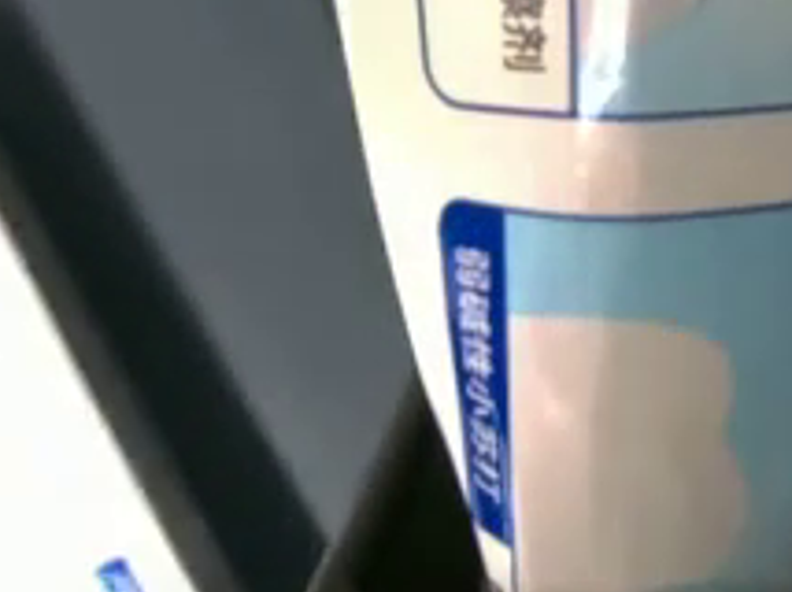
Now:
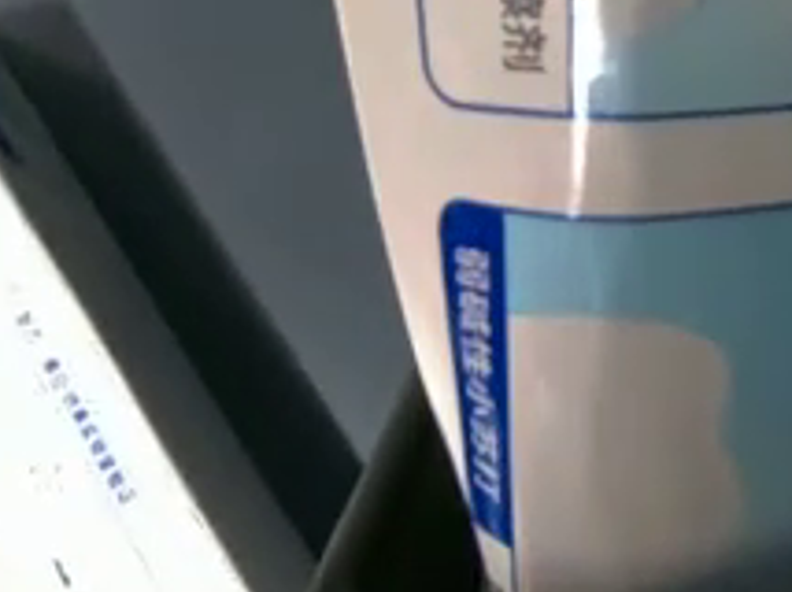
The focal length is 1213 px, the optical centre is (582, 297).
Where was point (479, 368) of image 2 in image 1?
on the gripper
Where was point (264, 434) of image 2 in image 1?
[156, 377]
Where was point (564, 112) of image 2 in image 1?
moved
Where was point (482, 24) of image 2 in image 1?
moved
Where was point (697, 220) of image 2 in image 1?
moved
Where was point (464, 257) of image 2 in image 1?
on the gripper
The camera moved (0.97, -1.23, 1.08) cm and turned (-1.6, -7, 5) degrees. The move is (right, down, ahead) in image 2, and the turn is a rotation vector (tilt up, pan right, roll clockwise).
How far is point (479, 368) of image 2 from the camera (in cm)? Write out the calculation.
Match in image 1: it moves with the camera, so can't triangulate
Depth ~ 6.9 cm
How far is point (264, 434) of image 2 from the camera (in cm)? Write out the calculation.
Match in image 1: (156, 377)
Lens distortion: small
With the camera's turn undone = (156, 377) rotated by (1.6, 7, -5) degrees = (324, 370)
Parallax in y = 370 - 434 = -64 px
Pixels from centre = 370 - 297 = 73 px
Depth = (focal length * move down - pixels from centre * move ahead) / parallax = (1213 * (-1.23) - 73 * 1.08) / (-64) = (-1491.99 - 78.84) / (-64) = -1570.83 / (-64) = 24.5 cm
